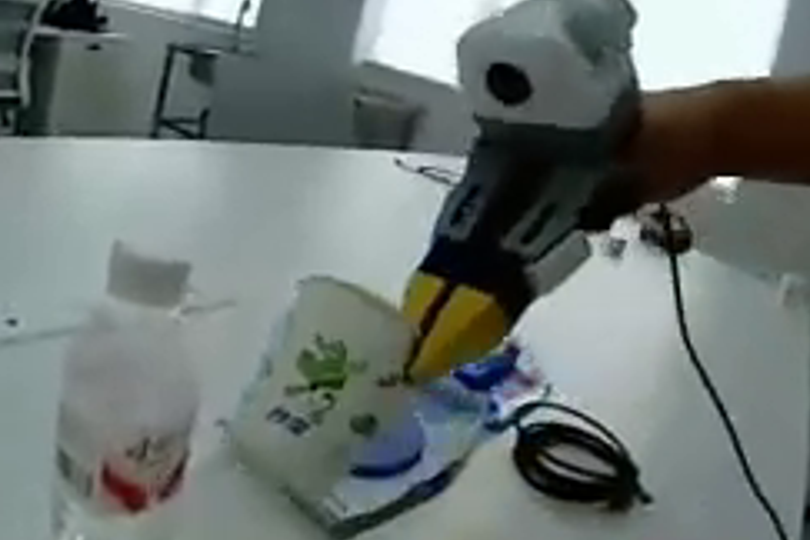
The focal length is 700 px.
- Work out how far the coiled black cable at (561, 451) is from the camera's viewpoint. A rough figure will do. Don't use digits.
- Fifty-five centimetres
